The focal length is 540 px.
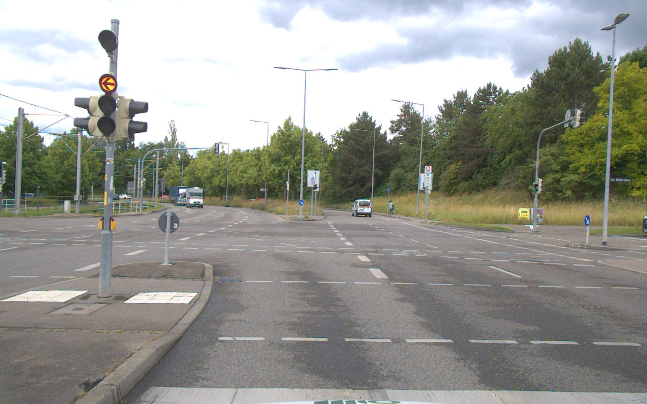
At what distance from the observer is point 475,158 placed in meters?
73.3

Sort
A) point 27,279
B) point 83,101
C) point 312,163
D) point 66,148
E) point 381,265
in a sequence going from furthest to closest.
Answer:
point 66,148
point 312,163
point 381,265
point 27,279
point 83,101

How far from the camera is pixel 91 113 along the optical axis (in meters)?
7.77

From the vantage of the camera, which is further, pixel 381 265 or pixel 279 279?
pixel 381 265

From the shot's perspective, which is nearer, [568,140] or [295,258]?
[295,258]

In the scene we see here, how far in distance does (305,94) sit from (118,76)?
35451 millimetres

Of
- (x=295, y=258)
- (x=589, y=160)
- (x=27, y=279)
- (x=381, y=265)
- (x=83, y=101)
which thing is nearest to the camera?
(x=83, y=101)

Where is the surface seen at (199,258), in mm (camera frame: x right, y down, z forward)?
(-3201, 1413, 13498)

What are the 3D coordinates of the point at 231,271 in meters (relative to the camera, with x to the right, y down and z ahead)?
(-2.02, 1.44, 11.31)

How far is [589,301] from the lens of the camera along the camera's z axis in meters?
8.61

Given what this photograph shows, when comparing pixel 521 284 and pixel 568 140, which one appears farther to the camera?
pixel 568 140

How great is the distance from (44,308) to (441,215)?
4262 centimetres

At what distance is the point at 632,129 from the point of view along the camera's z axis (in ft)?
149

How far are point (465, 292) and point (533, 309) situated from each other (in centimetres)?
167

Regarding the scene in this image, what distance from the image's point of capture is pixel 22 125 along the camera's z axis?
68.0m

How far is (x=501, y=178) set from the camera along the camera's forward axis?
2613 inches

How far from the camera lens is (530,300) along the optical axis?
8764 mm

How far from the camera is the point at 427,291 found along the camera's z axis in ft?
30.6

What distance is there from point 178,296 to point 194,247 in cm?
894

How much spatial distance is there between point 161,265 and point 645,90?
48.6 meters

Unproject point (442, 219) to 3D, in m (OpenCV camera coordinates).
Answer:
(9.52, 1.62, 45.70)

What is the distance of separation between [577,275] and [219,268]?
766 centimetres

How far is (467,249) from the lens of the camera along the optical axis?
18194 mm
